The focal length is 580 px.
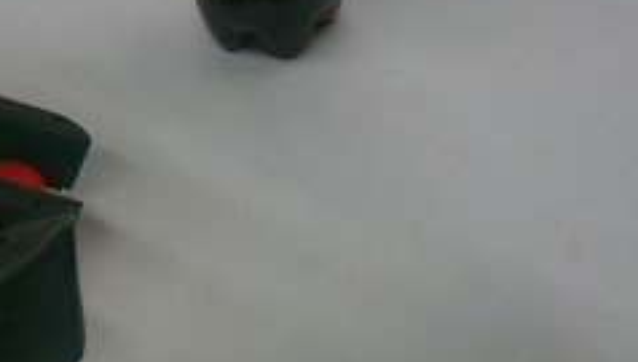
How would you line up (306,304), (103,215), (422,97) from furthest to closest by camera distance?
(422,97), (103,215), (306,304)

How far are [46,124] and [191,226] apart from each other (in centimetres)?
5.5

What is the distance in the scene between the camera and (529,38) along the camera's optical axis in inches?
9.48

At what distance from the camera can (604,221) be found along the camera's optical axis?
0.599 feet

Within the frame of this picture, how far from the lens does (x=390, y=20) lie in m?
0.256

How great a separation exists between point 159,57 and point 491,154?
0.144m

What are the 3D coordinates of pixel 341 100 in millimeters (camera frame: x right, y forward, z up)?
(9, 226, 31)

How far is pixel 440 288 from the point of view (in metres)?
0.172

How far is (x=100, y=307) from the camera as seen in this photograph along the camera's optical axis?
17.7 cm

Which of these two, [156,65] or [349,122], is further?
[156,65]

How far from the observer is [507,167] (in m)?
0.199

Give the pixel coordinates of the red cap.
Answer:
(4, 170)

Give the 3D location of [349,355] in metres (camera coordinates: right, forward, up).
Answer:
(0.008, 0.161, -0.049)

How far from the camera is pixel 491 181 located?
0.196 meters

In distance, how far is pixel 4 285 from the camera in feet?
0.224

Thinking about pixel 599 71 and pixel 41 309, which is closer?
pixel 41 309

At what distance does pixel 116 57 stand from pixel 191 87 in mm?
43

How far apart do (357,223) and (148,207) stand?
0.072 metres
